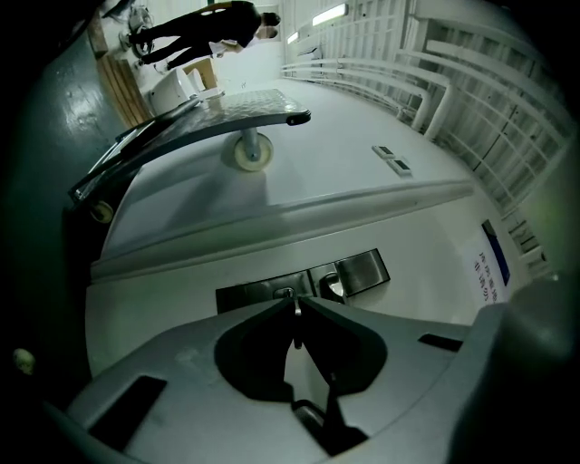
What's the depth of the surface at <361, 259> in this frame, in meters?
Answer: Depth: 0.241 meters.
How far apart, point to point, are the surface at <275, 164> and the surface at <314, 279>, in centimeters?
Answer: Looks like 40.5 centimeters.
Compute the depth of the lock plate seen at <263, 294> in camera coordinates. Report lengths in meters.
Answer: Somewhere near 0.216 meters.
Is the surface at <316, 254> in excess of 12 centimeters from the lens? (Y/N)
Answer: Y.
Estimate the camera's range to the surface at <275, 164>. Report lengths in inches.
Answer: The surface at <275, 164> sits about 17.9 inches away.
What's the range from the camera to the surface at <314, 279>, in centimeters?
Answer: It's roughly 22.5 centimeters from the lens.
